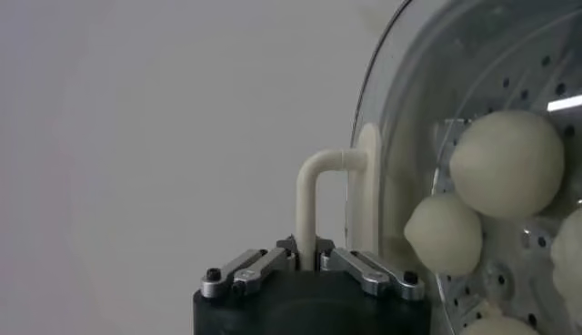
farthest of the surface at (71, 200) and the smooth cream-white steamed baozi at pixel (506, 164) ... the surface at (71, 200)
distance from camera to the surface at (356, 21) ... 0.56 metres
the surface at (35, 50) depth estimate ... 0.53 metres
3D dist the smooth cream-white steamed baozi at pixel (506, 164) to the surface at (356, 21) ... 0.46 metres
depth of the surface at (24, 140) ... 0.53 metres
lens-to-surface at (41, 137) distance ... 0.53 metres
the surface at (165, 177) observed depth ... 0.54 metres
